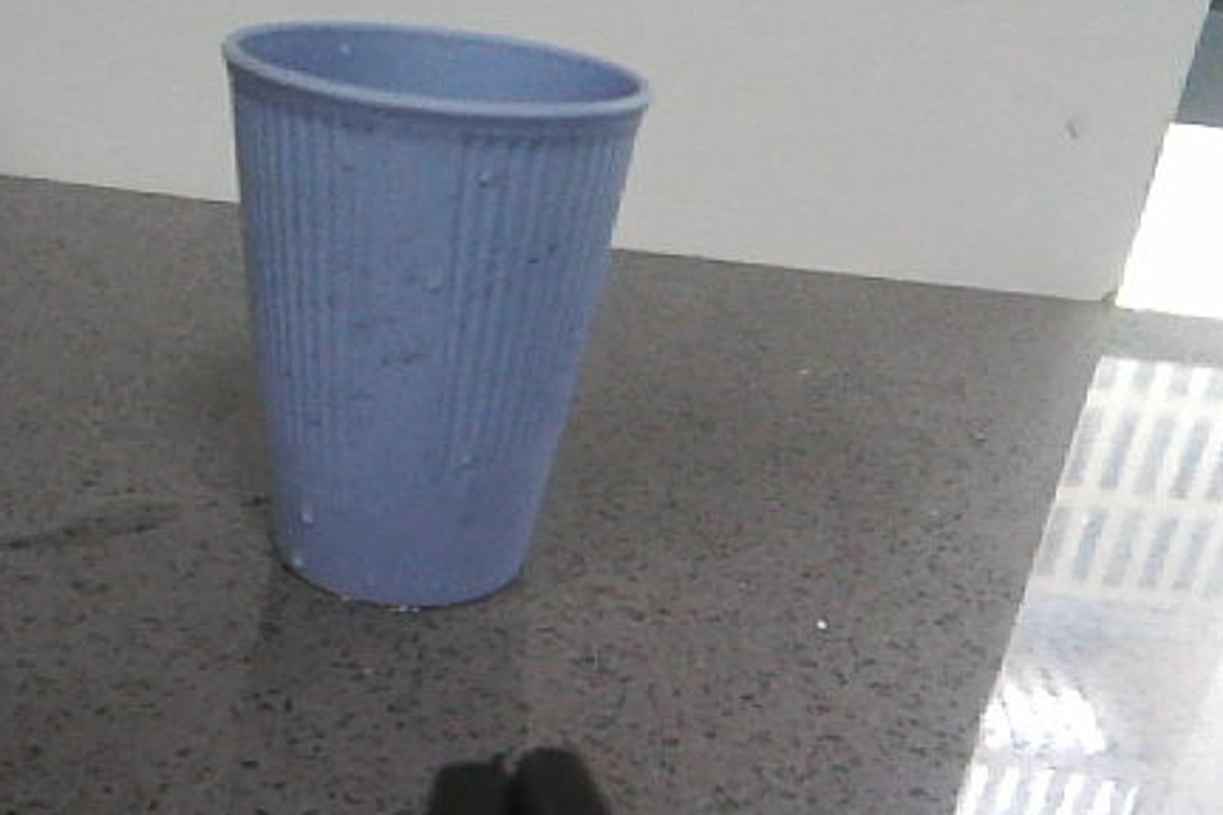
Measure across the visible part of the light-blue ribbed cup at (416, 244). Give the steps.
Real size ≈ 12.4 cm
Opposite edges: (379, 601), (439, 30)
Size in pixels = √((439 - 379)² + (601 - 30)²) = 574 px
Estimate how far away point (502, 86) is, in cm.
30.1
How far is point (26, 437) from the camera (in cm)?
34.2
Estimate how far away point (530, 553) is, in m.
0.318
